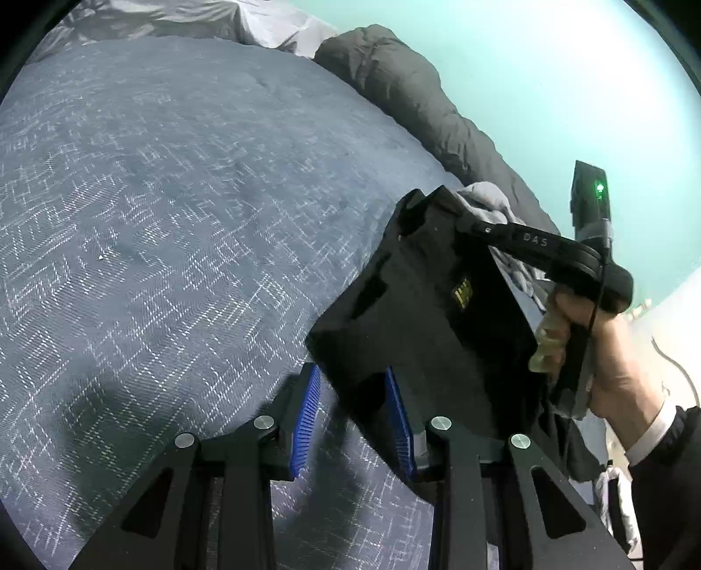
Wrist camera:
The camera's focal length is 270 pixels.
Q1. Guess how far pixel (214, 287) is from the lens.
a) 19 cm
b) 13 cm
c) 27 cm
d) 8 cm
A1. b)

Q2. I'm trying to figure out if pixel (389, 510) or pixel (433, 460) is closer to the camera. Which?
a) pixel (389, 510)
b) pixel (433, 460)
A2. b)

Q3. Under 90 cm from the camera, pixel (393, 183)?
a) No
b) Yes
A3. b)

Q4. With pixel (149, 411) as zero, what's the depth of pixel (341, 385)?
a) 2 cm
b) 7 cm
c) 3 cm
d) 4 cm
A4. b)

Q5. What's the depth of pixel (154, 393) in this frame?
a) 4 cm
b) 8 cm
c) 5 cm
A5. b)

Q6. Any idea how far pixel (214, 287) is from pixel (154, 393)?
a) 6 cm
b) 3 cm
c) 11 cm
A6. a)

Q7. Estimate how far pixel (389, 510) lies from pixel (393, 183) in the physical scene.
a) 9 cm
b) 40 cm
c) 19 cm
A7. b)

